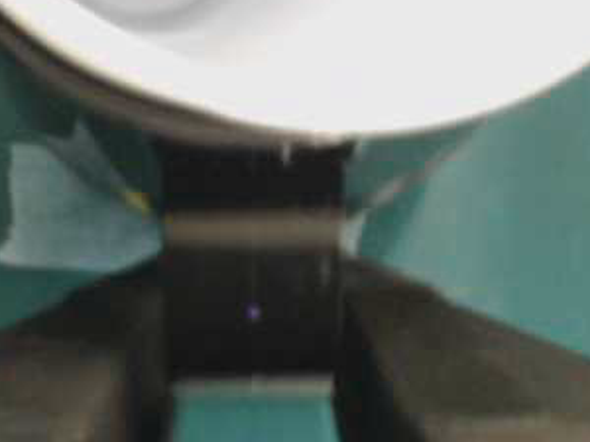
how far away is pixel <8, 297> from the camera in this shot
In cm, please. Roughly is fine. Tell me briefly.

18 cm from the camera.

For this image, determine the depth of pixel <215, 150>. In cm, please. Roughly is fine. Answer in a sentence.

It's roughly 13 cm from the lens.

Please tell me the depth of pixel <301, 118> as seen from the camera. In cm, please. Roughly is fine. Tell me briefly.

10 cm or so.

